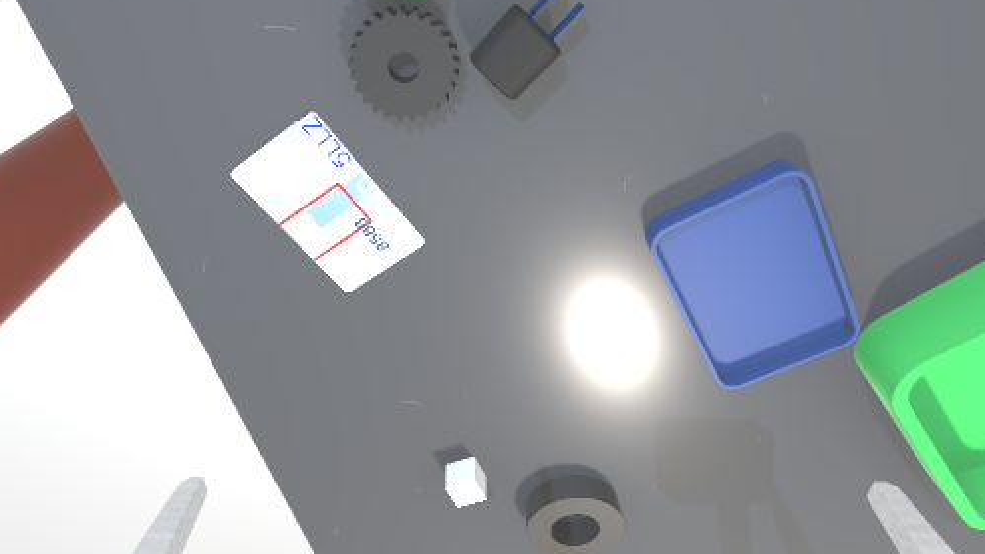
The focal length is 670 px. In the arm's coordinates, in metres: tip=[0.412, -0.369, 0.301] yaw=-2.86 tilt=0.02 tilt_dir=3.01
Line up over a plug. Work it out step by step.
Plug: at (519, 48)
Spot straight below the gripper: (491, 87)
Gap right in the image: about 0.011 m
Gap up in the image: about 0.022 m
Image right, in the arm's axes = (cos(yaw), sin(yaw)) = (cos(-2.86), sin(-2.86)) = (-0.961, -0.278)
Image up, in the arm's axes = (-sin(yaw), cos(yaw)) = (0.278, -0.961)
Move = gap right * image right + gap up * image up = 0.011 * (-0.961, -0.278) + 0.022 * (0.278, -0.961) = (-0.004, -0.024) m
Target = tip + move = (0.412, -0.369) + (-0.004, -0.024) = (0.408, -0.393) m
Length of the move = sqrt((-0.004)^2 + (-0.024)^2) = 0.024 m
Already lined up (within 0.02 m)? 0.024 >= 0.02, so no
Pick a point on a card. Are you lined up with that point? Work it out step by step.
Card: at (328, 203)
Spot straight below the gripper: (491, 87)
Gap right in the image: about -0.080 m
Gap up in the image: about -0.057 m
Image right, in the arm's axes = (cos(yaw), sin(yaw)) = (cos(-2.86), sin(-2.86)) = (-0.961, -0.278)
Image up, in the arm's axes = (-sin(yaw), cos(yaw)) = (0.278, -0.961)
Move = gap right * image right + gap up * image up = -0.080 * (-0.961, -0.278) + (-0.057) * (0.278, -0.961) = (0.061, 0.077) m
Target = tip + move = (0.412, -0.369) + (0.061, 0.077) = (0.473, -0.292) m
Length of the move = sqrt(0.061^2 + 0.077^2) = 0.098 m
Lined up (within 0.02 m)? 0.098 >= 0.02, so no
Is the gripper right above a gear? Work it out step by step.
Gear: at (414, 40)
Spot straight below the gripper: (491, 87)
Gap right in the image: about -0.033 m
Gap up in the image: about 0.023 m
Image right, in the arm's axes = (cos(yaw), sin(yaw)) = (cos(-2.86), sin(-2.86)) = (-0.961, -0.278)
Image up, in the arm's axes = (-sin(yaw), cos(yaw)) = (0.278, -0.961)
Move = gap right * image right + gap up * image up = -0.033 * (-0.961, -0.278) + 0.023 * (0.278, -0.961) = (0.038, -0.013) m
Target = tip + move = (0.412, -0.369) + (0.038, -0.013) = (0.450, -0.382) m
Length of the move = sqrt(0.038^2 + (-0.013)^2) = 0.040 m
Lined up (within 0.02 m)? 0.040 >= 0.02, so no
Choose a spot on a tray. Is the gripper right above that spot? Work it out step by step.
Tray: at (755, 275)
Spot straight below the gripper: (491, 87)
Gap right in the image: about 0.141 m
Gap up in the image: about -0.099 m
Image right, in the arm's axes = (cos(yaw), sin(yaw)) = (cos(-2.86), sin(-2.86)) = (-0.961, -0.278)
Image up, in the arm's axes = (-sin(yaw), cos(yaw)) = (0.278, -0.961)
Move = gap right * image right + gap up * image up = 0.141 * (-0.961, -0.278) + (-0.099) * (0.278, -0.961) = (-0.163, 0.056) m
Target = tip + move = (0.412, -0.369) + (-0.163, 0.056) = (0.249, -0.313) m
Length of the move = sqrt((-0.163)^2 + 0.056^2) = 0.172 m
Lined up (within 0.02 m)? 0.172 >= 0.02, so no
